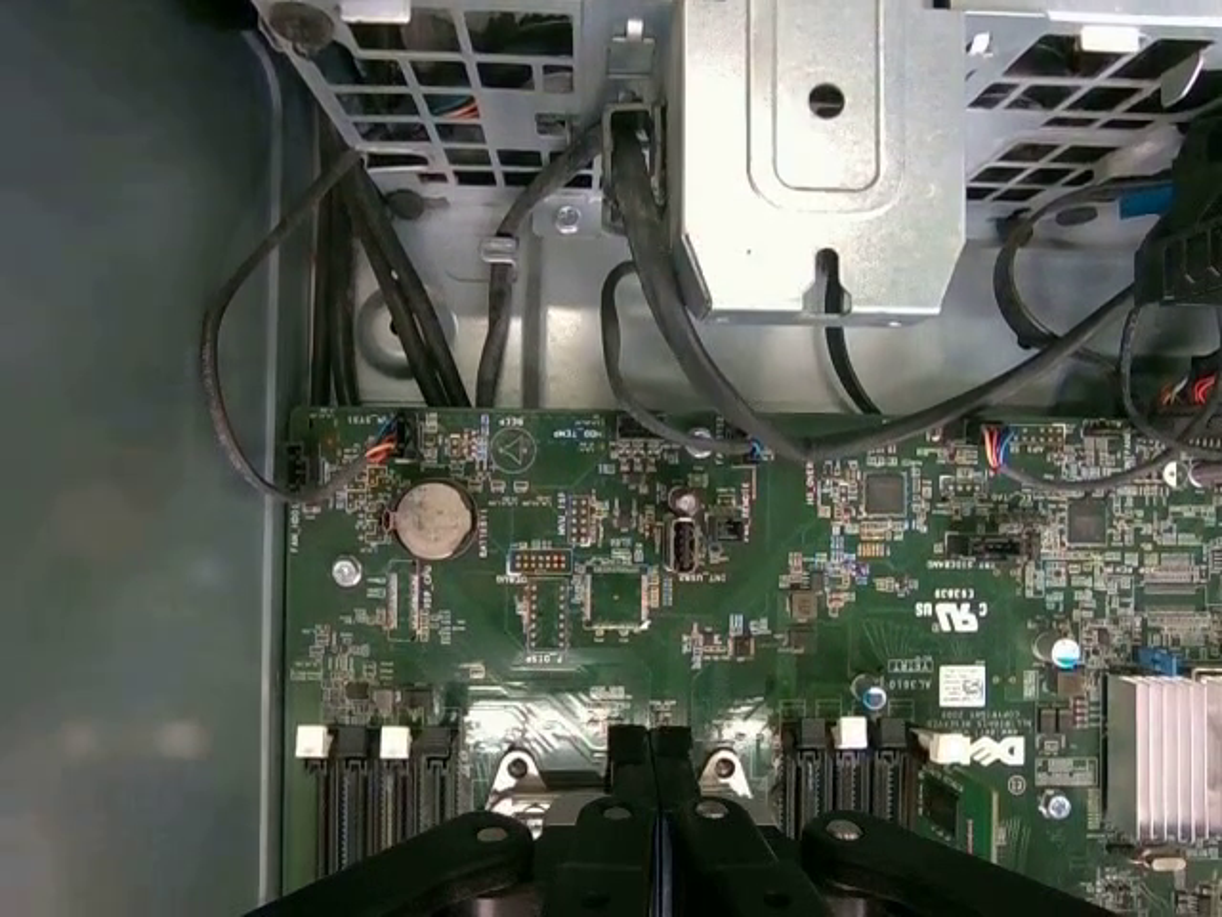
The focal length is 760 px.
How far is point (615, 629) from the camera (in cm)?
20.5
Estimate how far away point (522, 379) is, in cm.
22.0
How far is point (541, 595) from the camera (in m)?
0.20
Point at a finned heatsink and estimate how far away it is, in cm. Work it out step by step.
Location: (1165, 734)
Edges: (1163, 677), (1163, 843)
Span in the image = 843 - 677 = 166 px
Real span ≈ 4.5 cm
Depth = focal length · real span / span in the image = 760 · 4.5 / 166 = 20.6 cm
